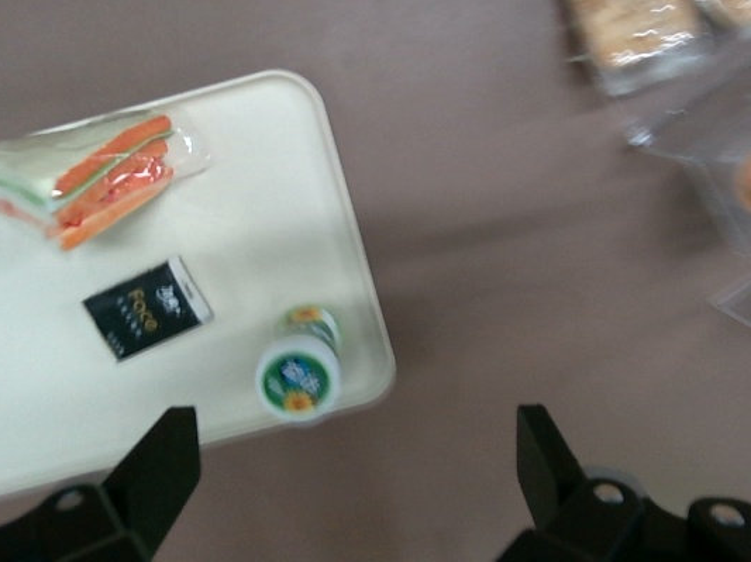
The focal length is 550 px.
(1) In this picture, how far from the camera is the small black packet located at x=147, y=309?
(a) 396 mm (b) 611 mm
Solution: a
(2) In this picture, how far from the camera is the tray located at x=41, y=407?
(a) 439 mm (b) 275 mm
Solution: a
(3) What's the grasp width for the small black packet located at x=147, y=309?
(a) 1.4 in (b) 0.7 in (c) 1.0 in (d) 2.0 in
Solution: d
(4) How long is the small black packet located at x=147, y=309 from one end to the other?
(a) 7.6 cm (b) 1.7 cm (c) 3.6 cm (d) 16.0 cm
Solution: a
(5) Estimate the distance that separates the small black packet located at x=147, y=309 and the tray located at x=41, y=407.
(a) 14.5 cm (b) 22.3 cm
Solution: a
